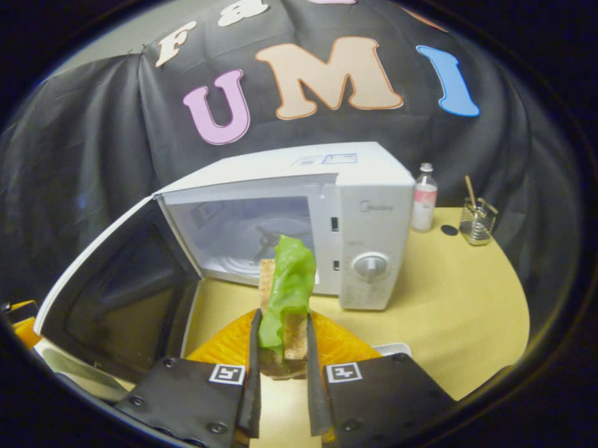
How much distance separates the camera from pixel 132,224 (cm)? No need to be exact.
It's about 22cm away.

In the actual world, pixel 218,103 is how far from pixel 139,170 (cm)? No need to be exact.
My estimate is 53cm.

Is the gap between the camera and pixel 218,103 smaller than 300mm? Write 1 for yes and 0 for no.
0

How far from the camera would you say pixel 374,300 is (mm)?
Looks like 279mm.

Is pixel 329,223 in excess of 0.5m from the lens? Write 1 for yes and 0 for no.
0

